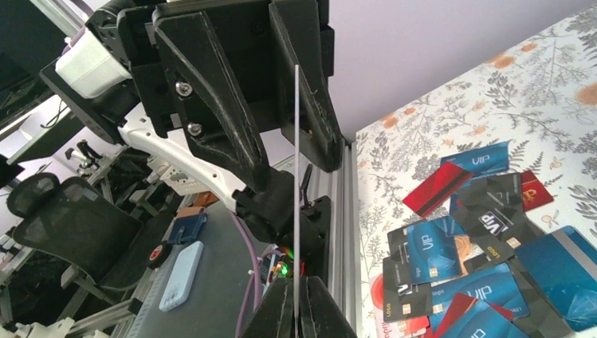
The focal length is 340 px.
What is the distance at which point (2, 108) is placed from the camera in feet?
9.111

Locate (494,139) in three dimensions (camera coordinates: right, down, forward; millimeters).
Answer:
(262, -40, 457)

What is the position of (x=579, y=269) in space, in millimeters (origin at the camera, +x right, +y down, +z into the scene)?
(238, 86, 289)

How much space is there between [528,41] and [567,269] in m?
0.421

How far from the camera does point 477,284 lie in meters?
0.334

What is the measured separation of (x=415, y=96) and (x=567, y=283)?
0.462m

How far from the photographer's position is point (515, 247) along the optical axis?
0.336 meters

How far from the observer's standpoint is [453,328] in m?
0.317

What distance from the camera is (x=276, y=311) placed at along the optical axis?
71mm

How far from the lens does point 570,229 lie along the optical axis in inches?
12.42

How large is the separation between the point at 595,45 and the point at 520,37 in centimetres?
13.9

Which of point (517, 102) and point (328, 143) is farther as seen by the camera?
point (517, 102)

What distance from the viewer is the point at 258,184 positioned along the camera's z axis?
0.114m

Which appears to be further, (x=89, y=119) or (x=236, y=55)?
(x=89, y=119)

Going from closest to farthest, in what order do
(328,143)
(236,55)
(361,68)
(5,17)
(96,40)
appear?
(328,143) < (236,55) < (96,40) < (361,68) < (5,17)

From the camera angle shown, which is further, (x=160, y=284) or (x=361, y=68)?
(x=160, y=284)

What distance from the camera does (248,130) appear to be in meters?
0.113

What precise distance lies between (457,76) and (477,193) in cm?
29.3

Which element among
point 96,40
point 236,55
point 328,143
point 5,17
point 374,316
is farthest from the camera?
point 5,17

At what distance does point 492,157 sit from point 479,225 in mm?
110

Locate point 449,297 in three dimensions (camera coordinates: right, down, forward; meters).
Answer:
(0.151, 0.130, 0.342)

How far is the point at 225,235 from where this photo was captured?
75.4 cm

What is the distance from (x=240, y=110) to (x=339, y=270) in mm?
390
